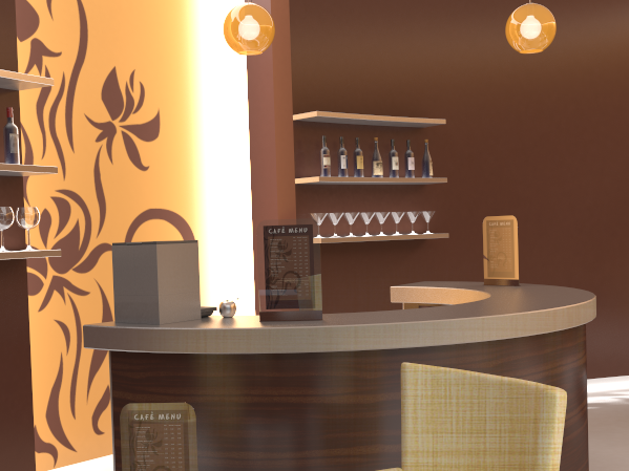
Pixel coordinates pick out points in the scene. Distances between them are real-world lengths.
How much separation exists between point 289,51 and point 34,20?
173 centimetres

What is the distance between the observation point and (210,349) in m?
3.59

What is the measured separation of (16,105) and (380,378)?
2.51 m

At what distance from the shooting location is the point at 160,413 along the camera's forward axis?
8.16 ft

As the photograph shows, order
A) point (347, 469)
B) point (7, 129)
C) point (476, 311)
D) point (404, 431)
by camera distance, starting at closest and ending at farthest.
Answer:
point (404, 431), point (347, 469), point (476, 311), point (7, 129)

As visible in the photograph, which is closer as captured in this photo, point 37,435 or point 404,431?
point 404,431

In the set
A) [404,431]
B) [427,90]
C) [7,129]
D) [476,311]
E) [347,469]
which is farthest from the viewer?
[427,90]

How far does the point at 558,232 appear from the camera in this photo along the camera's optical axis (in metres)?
7.94

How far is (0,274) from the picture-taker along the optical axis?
185 inches

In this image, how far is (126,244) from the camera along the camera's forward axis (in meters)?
3.90

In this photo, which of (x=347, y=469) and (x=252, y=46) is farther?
(x=252, y=46)

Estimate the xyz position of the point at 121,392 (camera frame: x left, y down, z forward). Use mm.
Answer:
(803, 655, 3843)

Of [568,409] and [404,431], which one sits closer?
[404,431]

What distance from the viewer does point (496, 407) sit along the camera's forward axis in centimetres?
291

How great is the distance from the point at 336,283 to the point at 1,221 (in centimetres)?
287

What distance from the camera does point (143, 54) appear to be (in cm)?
651

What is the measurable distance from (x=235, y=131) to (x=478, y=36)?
7.02 feet

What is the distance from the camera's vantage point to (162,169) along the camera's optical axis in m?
6.61

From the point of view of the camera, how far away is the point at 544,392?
8.15 feet

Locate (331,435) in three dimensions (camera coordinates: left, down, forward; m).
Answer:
(-0.07, 0.78, 3.59)

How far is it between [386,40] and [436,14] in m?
0.56

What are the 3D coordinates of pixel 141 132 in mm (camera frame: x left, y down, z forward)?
(1203, -713, 6476)

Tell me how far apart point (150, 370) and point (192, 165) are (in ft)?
10.8
